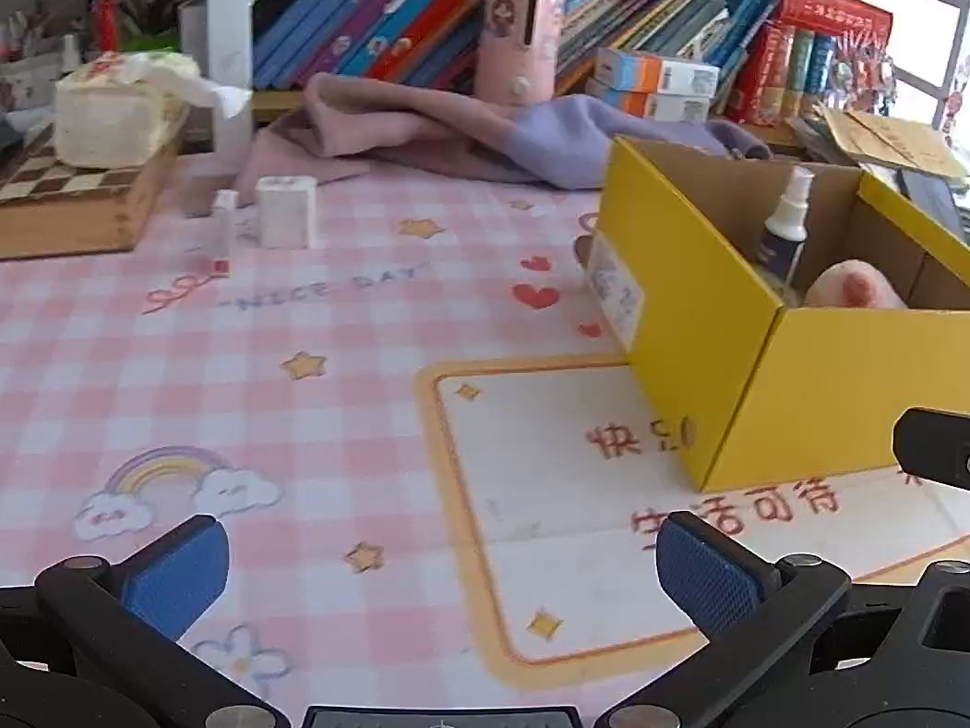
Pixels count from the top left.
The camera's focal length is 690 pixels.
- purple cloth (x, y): (444, 133)
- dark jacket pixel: not in the image
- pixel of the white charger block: (287, 212)
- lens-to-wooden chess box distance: 0.467 m
